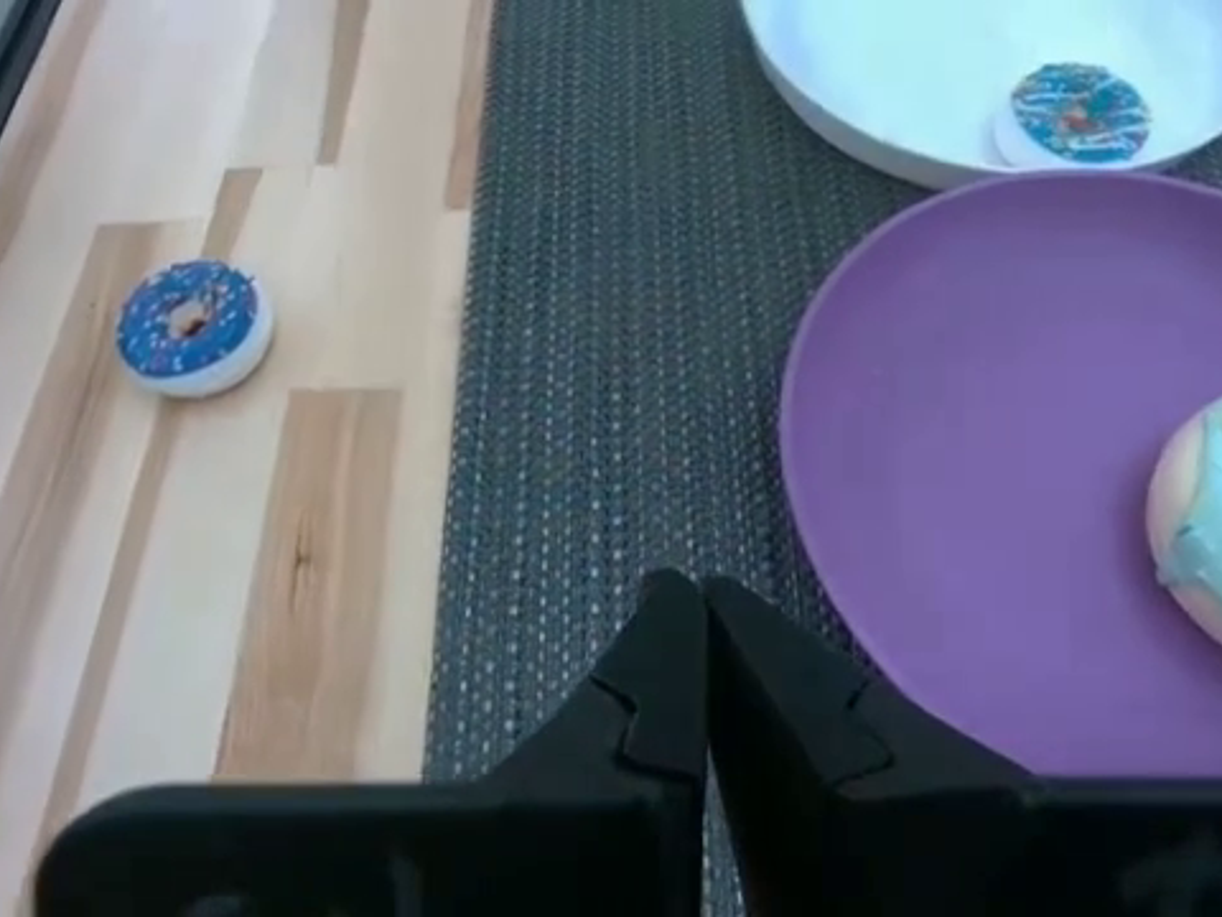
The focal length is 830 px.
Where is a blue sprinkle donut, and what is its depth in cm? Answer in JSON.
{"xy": [197, 317], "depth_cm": 26.6}
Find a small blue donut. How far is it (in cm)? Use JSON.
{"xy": [1080, 105], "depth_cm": 28.2}
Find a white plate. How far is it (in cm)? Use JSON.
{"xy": [892, 72], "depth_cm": 31.6}
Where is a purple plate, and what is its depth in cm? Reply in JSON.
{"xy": [1057, 306], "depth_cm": 26.3}
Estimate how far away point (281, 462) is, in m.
0.259
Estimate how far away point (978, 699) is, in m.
0.207
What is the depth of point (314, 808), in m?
0.035
